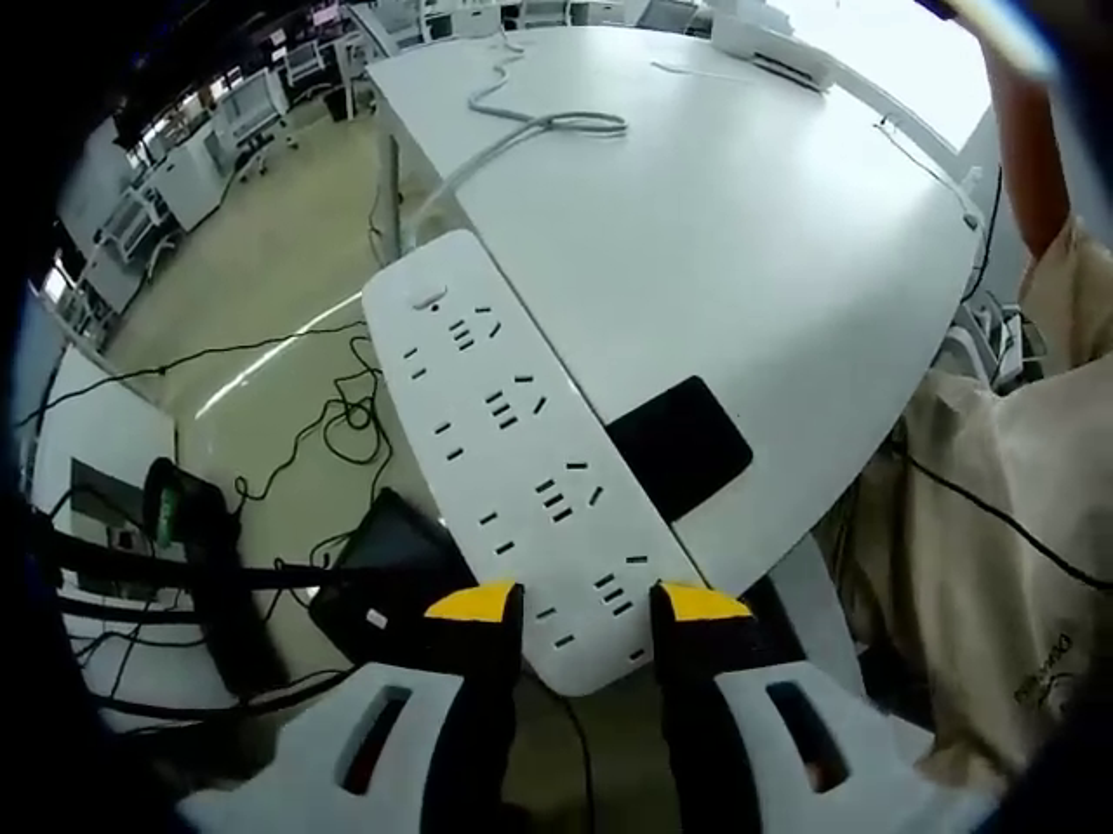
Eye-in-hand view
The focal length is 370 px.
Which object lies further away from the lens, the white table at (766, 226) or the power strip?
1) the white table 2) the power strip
1
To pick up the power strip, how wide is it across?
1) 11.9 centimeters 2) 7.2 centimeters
2
